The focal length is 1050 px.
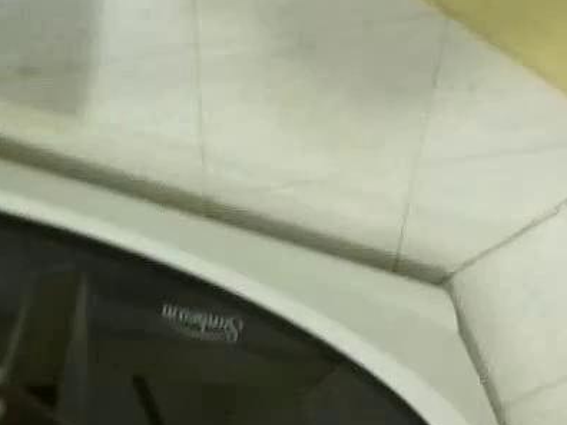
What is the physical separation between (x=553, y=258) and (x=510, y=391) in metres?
0.077

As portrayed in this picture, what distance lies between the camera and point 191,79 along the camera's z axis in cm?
45.0

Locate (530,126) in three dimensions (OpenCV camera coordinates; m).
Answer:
(0.119, -0.042, 0.531)

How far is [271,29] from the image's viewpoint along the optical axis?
0.435m

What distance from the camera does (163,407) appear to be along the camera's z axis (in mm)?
449

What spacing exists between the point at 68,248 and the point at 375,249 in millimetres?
206

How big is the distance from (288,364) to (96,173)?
127 millimetres

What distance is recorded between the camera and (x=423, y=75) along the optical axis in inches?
18.91

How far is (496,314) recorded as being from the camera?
61.3 centimetres

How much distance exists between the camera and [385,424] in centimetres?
51.8

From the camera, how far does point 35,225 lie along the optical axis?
456mm

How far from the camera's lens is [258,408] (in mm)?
477

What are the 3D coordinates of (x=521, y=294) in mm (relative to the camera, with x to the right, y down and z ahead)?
(131, 46, 609)

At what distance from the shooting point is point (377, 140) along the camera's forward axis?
0.516 meters

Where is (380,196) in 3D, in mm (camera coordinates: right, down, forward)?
(49, -8, 558)
